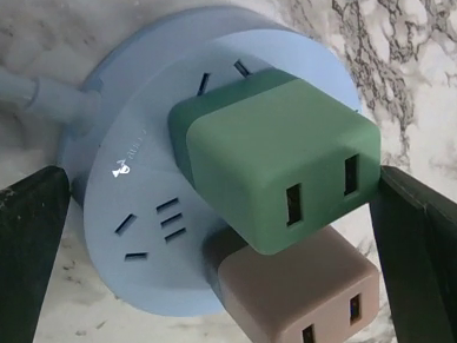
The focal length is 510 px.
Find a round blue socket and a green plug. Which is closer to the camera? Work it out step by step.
Round blue socket: at (145, 222), depth ≈ 15.6 cm
Green plug: at (276, 149), depth ≈ 12.1 cm
Comparison: 12.1 < 15.6
Closer to the camera: green plug
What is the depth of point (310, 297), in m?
0.145
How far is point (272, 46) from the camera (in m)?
0.158
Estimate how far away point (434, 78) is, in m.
0.255
